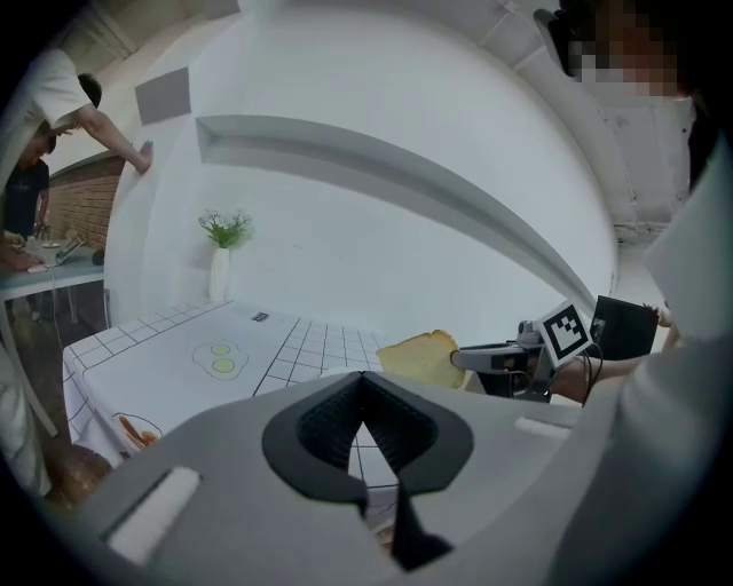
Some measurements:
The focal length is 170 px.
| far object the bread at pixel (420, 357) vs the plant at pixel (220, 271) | the plant |
